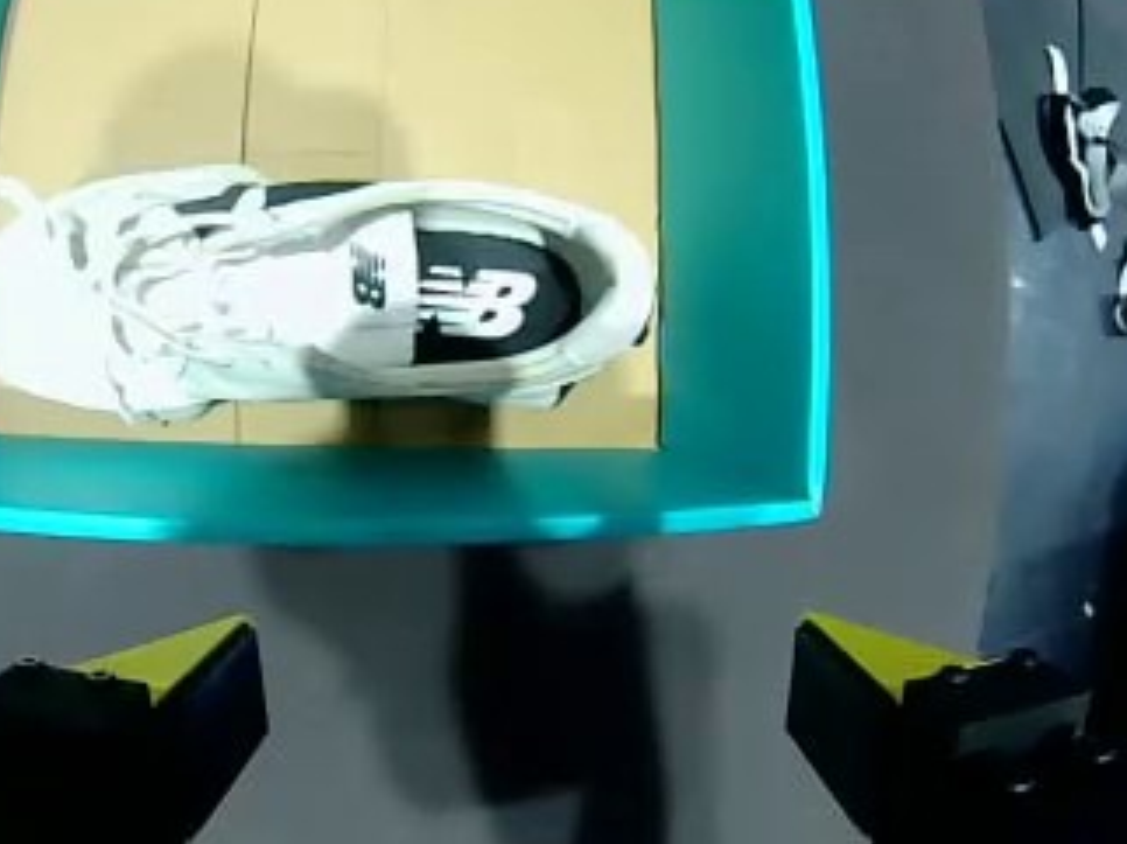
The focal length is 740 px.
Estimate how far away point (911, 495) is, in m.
0.424
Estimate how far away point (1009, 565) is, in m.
1.411
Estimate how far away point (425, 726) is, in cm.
36.1
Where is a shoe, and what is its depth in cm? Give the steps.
Location: (166, 295)
Opposite edges: (309, 187), (309, 397)
Size in pixels = 397 - 187 = 210 px
Physical size ~ 7.3 cm
Depth = focal length * physical size / size in pixels = 740 * 7.3 / 210 = 25.7 cm
